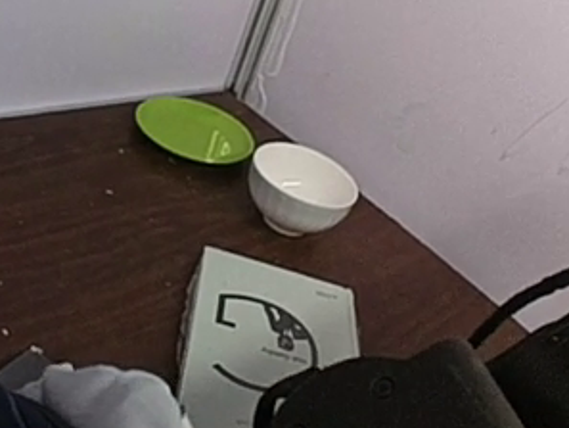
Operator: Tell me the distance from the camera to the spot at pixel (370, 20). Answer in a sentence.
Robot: Relative to the camera, the spot at pixel (370, 20) sits at a depth of 0.862 metres.
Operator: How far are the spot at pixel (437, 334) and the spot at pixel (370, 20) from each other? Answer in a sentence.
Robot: The straight-line distance between the spot at pixel (437, 334) and the spot at pixel (370, 20) is 0.442 metres.
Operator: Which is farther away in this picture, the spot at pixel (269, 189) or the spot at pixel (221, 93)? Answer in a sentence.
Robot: Of the spot at pixel (269, 189) and the spot at pixel (221, 93), the more remote from the camera is the spot at pixel (221, 93).
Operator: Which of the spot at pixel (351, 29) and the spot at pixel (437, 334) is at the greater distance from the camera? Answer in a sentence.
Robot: Of the spot at pixel (351, 29) and the spot at pixel (437, 334), the camera is farther from the spot at pixel (351, 29).
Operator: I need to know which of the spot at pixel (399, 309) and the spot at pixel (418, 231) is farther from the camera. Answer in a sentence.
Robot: Depth comparison of the spot at pixel (399, 309) and the spot at pixel (418, 231): the farther is the spot at pixel (418, 231).
